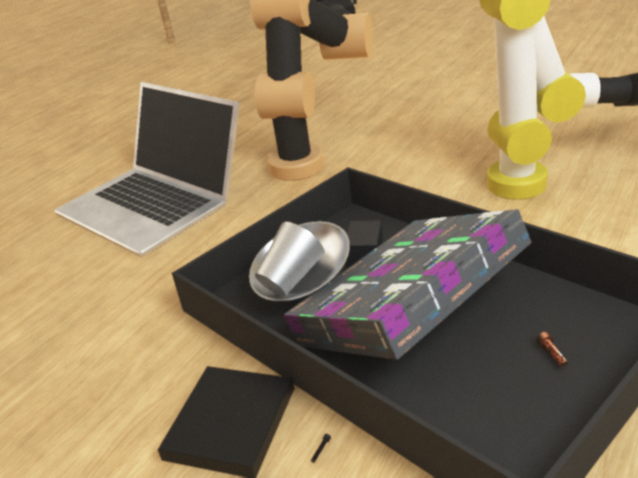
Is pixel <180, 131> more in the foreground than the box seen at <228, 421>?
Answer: no
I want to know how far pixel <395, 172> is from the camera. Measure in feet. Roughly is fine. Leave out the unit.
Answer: 4
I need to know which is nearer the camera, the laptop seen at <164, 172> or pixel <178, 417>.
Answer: pixel <178, 417>
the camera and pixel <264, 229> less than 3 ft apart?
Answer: no
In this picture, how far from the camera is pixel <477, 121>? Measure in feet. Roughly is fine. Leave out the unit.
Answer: 5
